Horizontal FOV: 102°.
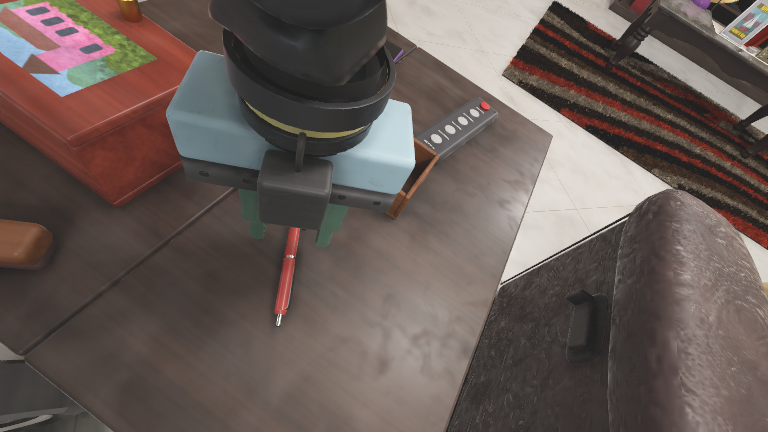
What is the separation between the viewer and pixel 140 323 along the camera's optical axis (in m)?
0.231

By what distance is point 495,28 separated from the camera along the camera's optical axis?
214.2 centimetres

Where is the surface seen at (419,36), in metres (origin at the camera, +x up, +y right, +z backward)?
(1.011, 0.200, -1.777)

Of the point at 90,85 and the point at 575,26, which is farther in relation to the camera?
the point at 575,26

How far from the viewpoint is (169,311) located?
0.788ft

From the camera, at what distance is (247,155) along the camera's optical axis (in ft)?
0.487

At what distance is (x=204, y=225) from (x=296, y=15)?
24.6 centimetres

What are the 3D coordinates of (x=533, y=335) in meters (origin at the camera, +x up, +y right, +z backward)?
(-0.265, 0.332, -0.701)

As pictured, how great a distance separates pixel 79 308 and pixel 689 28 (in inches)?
118.42

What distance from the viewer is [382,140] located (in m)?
0.157

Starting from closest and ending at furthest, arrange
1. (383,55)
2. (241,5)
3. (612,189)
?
(241,5), (383,55), (612,189)

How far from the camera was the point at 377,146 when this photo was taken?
0.505ft

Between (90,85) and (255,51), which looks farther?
(90,85)

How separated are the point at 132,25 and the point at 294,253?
0.230m

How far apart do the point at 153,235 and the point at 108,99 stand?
4.22 inches

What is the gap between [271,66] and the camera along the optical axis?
0.110 m

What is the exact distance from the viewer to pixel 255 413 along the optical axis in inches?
8.85

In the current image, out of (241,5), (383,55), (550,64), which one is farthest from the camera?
(550,64)

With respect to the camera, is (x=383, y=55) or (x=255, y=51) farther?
(x=383, y=55)

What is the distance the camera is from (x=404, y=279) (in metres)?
0.314

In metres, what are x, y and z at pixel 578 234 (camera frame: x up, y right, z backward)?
(-0.078, 0.824, -1.336)

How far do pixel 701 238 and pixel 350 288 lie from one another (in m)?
0.560

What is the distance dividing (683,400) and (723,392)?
0.050 metres
